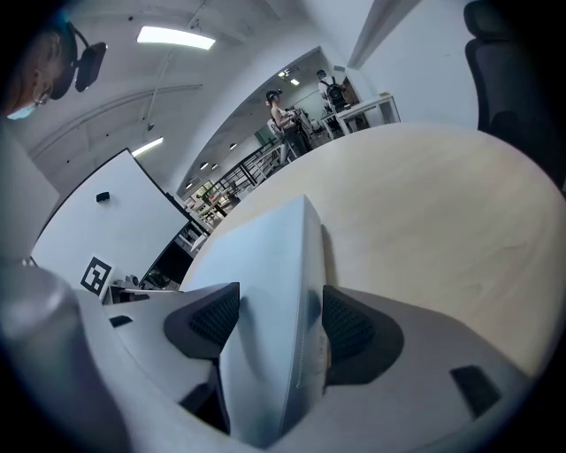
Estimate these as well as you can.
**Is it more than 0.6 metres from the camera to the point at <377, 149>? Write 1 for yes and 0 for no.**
0

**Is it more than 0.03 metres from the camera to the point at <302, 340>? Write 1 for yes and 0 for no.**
1

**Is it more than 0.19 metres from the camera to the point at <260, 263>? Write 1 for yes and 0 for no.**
0

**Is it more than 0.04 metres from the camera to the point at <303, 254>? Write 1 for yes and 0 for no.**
1

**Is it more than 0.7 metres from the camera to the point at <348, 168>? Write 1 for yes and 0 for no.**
0

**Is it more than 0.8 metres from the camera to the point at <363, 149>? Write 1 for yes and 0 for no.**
0

